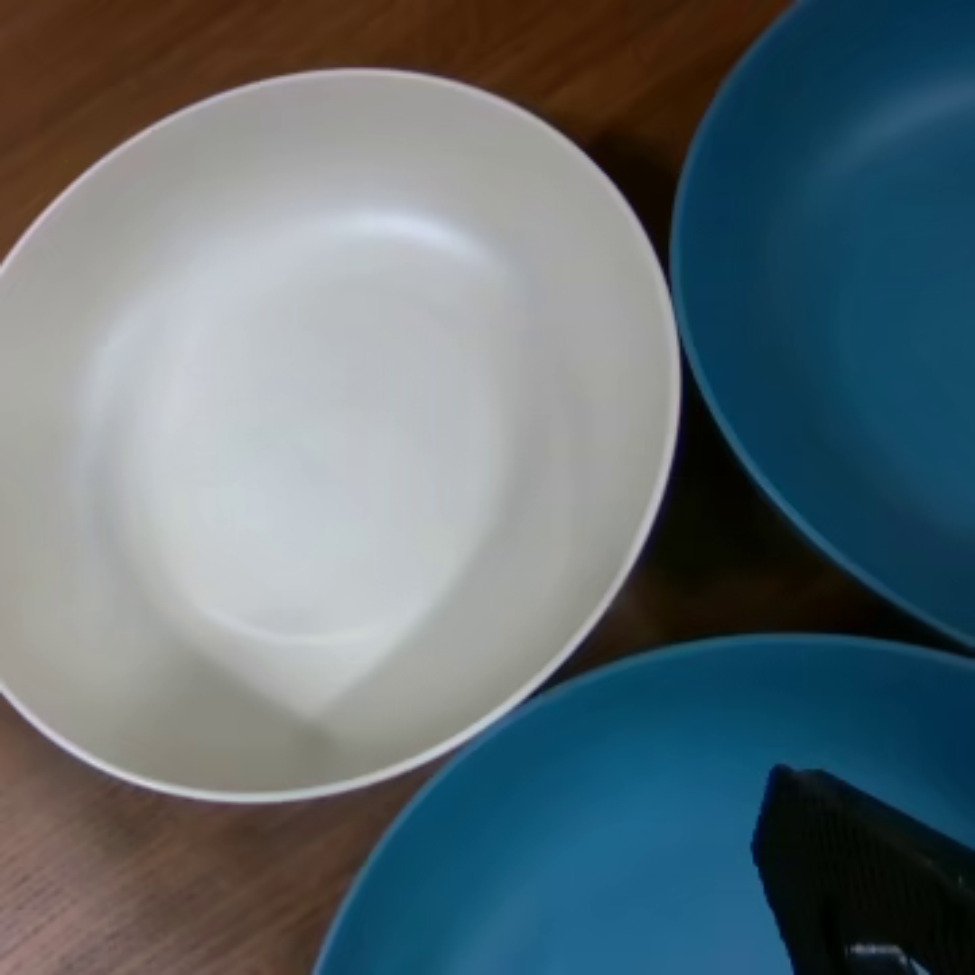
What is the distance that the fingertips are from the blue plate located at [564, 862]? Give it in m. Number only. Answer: 0.133
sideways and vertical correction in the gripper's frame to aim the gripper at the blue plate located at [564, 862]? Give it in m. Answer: 0.048 to the right; 0.095 down
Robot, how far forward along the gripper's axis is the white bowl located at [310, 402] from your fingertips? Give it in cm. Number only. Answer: 19.0
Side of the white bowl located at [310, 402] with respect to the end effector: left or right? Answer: left
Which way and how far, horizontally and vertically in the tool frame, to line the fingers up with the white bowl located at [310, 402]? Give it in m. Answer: 0.017 to the left; 0.020 down
